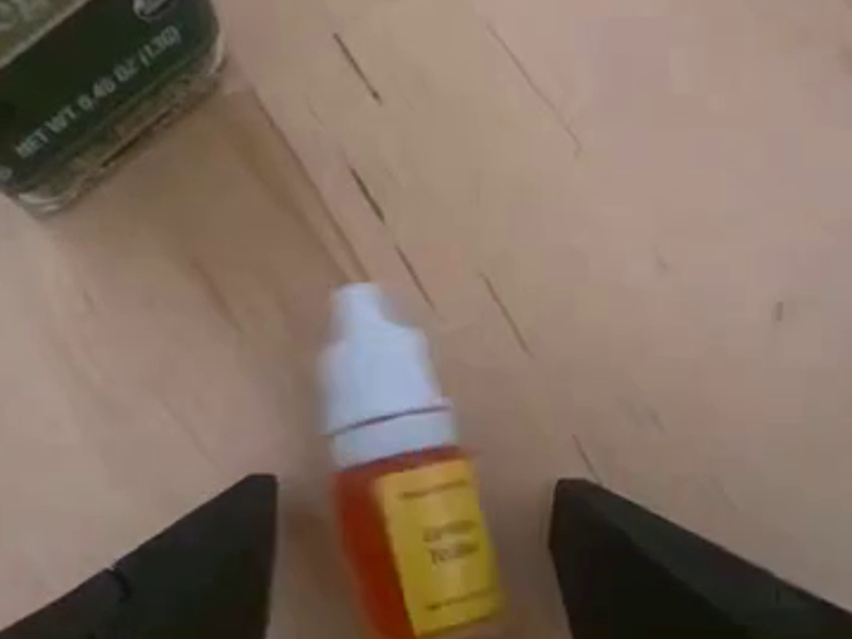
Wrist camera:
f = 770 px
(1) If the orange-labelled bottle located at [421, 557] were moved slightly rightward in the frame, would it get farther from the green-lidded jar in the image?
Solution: Yes
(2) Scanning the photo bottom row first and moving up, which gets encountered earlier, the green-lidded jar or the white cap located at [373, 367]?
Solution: The white cap
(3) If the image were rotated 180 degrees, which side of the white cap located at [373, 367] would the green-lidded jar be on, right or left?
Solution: Right
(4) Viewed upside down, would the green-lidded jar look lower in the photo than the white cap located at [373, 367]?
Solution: Yes
